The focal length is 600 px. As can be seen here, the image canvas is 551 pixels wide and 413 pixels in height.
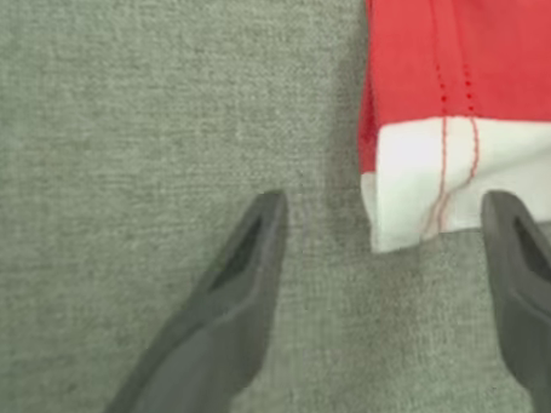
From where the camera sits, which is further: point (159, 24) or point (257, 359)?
point (159, 24)

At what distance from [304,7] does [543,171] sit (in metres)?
0.06

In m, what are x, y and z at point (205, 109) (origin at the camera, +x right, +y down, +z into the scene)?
(-0.012, -0.017, 0.106)

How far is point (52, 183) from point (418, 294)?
0.217 feet

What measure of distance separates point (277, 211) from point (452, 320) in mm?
43

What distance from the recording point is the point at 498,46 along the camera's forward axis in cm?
10.9

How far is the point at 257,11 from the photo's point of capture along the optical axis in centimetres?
11.2

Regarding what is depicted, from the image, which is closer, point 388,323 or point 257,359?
point 257,359

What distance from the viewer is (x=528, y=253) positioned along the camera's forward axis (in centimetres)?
8.7

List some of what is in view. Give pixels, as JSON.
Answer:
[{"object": "hem", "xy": [405, 207]}]

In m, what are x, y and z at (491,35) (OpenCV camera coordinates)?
(0.042, -0.034, 0.109)

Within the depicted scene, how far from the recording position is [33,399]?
0.10m

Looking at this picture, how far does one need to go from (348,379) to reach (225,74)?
5.9 cm

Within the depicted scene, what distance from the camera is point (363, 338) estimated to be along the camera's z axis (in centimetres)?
11.0

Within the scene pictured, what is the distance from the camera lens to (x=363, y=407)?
10.9cm

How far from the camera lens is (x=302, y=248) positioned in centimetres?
10.9

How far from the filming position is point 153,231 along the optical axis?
0.10m
